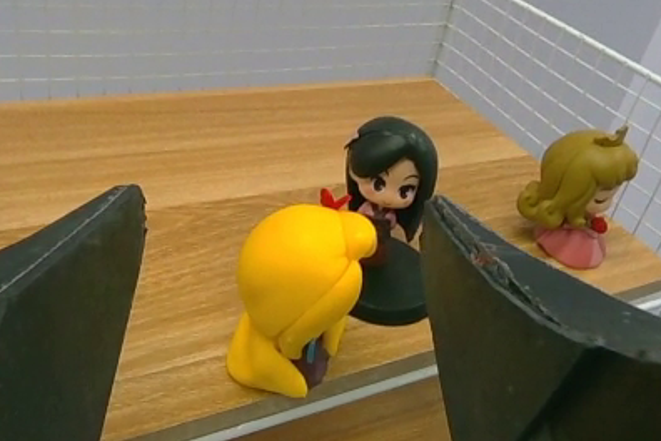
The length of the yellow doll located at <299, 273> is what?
5.5 cm.
